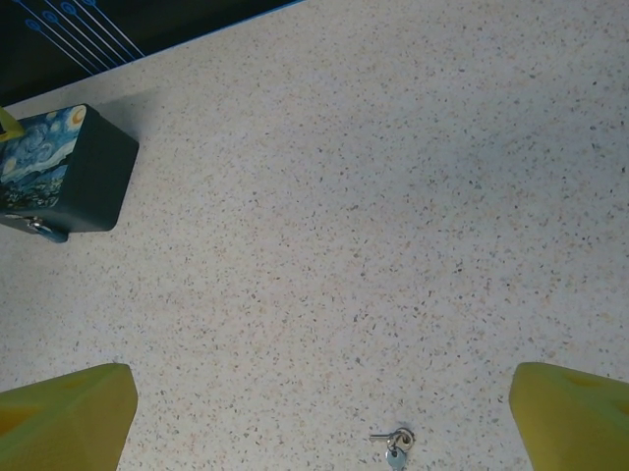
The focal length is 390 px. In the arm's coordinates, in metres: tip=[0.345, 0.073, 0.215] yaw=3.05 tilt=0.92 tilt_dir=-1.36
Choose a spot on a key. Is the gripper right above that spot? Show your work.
Key: at (395, 451)
Spot straight below the gripper: (430, 394)
Offset right in the picture ≈ -0.027 m
Offset up in the picture ≈ -0.037 m
Picture right, in the arm's axes = (cos(yaw), sin(yaw)) = (cos(3.05), sin(3.05)) = (-0.996, 0.091)
Picture up, in the arm's axes = (-sin(yaw), cos(yaw)) = (-0.091, -0.996)
Move = offset right × picture right + offset up × picture up = -0.027 × (-0.996, 0.091) + (-0.037) × (-0.091, -0.996) = (0.030, 0.034) m
New position = tip + move = (0.345, 0.073) + (0.030, 0.034) = (0.375, 0.107) m
Distance to move = √(0.030² + 0.034²) = 0.045 m
Lined up (within 0.02 m)? 0.045 ≥ 0.02, so no
